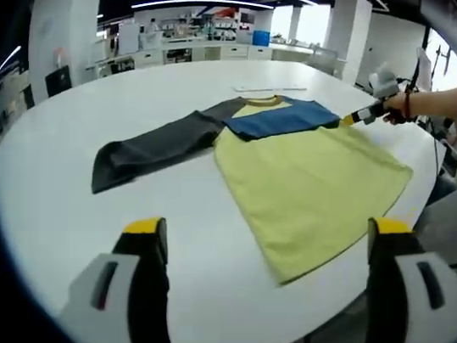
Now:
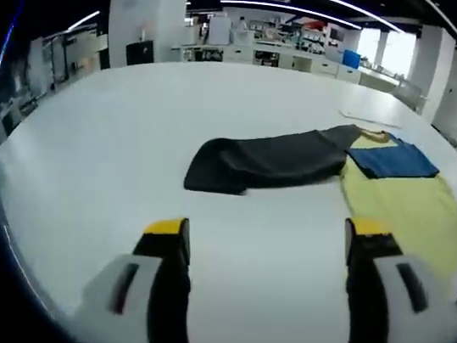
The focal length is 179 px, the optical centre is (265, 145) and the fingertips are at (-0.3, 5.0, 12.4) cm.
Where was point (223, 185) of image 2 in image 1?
[117, 180]
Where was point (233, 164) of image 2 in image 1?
[119, 161]
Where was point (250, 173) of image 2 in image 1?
[133, 165]
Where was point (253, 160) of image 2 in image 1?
[135, 154]
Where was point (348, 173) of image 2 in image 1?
[220, 142]
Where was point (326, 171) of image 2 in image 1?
[198, 145]
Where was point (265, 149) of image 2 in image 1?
[147, 141]
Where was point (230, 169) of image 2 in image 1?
[114, 166]
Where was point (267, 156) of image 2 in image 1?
[148, 147]
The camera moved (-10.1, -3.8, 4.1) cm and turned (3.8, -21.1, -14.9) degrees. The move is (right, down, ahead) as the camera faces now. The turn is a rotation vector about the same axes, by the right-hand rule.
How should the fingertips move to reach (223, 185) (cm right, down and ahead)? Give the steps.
In image 1: (117, 180)
Lens distortion: too large to triangulate
Depth ~ 23.6 cm
Right of the camera ~ -5.7 cm
Down from the camera ~ 5.5 cm
From the fingertips = (right, down, depth) - fingertips = (-5.7, 5.5, 23.6) - (-0.3, 5.0, 12.4) = (-5.4, 0.5, 11.2) cm
Between the fingers? no
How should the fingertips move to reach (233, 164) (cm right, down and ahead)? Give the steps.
In image 1: (119, 161)
Lens distortion: too large to triangulate
Depth ~ 25.8 cm
Right of the camera = (x - centre x) * depth / focal length = (233 - 265) * 25.8 / 179 = -4.6 cm
Down from the camera = (y - centre y) * depth / focal length = (164 - 145) * 25.8 / 179 = 2.7 cm
From the fingertips = (right, down, depth) - fingertips = (-4.6, 2.7, 25.8) - (-0.3, 5.0, 12.4) = (-4.3, -2.3, 13.4) cm
Between the fingers? no
